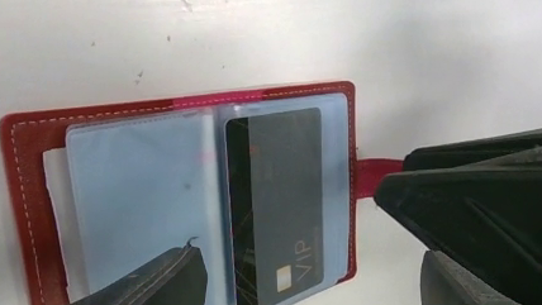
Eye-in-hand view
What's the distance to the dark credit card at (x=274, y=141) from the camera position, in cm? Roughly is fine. roughly 23 centimeters
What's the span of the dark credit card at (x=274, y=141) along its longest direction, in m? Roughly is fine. roughly 0.09 meters
